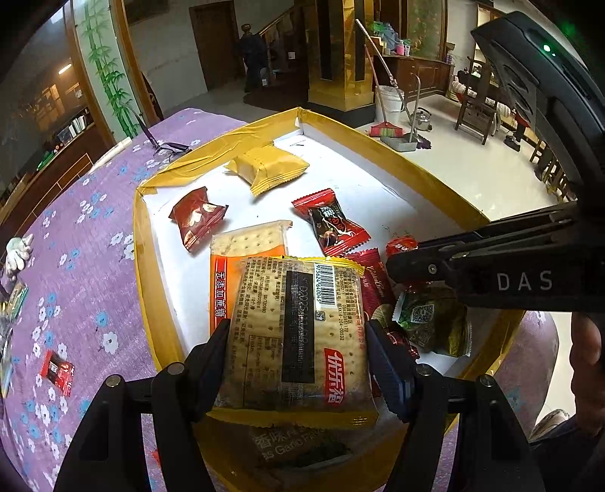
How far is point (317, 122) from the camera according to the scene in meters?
0.24

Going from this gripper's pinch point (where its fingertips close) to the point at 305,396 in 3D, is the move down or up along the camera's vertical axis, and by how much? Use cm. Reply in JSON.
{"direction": "down", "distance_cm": 2.3}

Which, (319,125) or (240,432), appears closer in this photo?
(240,432)

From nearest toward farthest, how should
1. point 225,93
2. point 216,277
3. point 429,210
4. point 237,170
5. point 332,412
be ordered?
point 332,412
point 216,277
point 429,210
point 237,170
point 225,93

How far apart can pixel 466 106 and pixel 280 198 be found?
123.47 inches

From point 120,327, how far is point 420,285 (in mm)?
245

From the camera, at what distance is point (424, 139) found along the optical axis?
1.67 m

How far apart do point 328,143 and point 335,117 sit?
191.4cm

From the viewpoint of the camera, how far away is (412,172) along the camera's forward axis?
17.2cm

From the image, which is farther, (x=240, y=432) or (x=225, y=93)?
(x=225, y=93)

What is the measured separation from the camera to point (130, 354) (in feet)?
0.48

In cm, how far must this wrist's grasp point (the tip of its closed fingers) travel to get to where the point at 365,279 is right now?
5.3

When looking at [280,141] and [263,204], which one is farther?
[280,141]

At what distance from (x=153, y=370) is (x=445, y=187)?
268 millimetres

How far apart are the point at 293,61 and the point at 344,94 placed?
142.1 cm

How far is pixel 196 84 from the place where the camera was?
10.201ft

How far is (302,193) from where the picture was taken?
217 millimetres

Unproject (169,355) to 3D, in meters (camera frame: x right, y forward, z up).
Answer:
(-0.080, 0.119, -0.059)

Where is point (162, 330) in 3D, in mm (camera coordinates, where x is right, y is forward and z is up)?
(-90, 130, -46)

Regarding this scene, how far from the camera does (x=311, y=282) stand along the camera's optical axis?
0.12 metres

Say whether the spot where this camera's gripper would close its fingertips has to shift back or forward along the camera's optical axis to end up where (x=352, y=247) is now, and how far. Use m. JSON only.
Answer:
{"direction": "forward", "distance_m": 0.041}

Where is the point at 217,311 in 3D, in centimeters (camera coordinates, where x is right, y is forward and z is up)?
(-5.2, 14.0, -3.2)

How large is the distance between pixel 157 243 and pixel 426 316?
239mm

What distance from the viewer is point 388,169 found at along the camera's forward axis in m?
0.20

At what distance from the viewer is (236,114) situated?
2.30 m

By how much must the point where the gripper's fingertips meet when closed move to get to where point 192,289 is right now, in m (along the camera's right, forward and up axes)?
(-0.087, 0.044, 0.012)

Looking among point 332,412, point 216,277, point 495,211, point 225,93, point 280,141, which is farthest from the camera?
point 225,93
